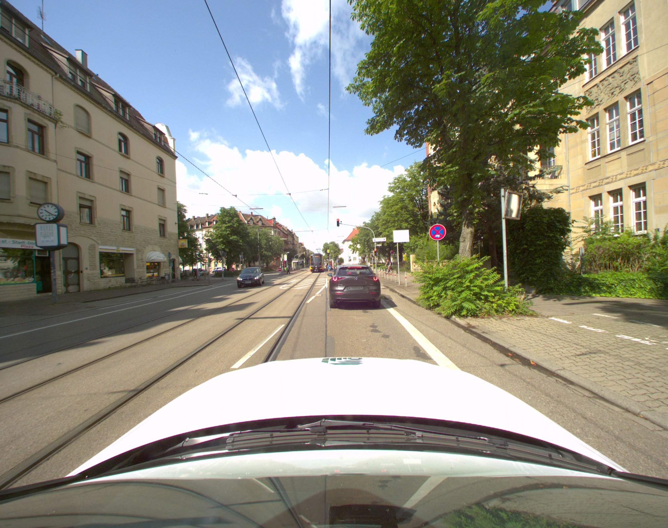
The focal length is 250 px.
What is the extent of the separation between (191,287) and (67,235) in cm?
1125

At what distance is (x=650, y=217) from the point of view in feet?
34.9

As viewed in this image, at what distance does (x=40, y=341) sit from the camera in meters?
6.03

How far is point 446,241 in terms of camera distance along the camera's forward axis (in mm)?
15562

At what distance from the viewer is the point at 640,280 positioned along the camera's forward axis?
814 centimetres

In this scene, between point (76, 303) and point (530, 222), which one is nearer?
point (530, 222)

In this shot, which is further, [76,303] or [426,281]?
[76,303]

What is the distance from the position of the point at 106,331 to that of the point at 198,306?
3726mm

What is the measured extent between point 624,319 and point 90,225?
29.2 m

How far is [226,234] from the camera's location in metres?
46.4

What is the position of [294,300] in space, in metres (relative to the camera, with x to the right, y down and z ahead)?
(-1.88, 1.59, 10.63)

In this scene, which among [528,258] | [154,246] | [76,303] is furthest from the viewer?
[154,246]

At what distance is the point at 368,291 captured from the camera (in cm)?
810

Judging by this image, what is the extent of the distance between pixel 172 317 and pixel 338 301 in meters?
5.36

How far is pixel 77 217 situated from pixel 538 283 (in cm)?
2840

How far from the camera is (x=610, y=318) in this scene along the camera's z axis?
18.0 feet

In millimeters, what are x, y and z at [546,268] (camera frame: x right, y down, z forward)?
(7479, 225, 9003)

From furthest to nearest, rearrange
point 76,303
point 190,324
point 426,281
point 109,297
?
point 109,297, point 76,303, point 426,281, point 190,324

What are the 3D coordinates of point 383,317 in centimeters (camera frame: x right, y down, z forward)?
(127, 154, 711)

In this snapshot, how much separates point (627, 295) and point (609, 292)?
406mm

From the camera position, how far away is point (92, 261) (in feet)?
63.7

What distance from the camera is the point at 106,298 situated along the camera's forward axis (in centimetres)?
1547

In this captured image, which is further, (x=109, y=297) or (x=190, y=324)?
(x=109, y=297)
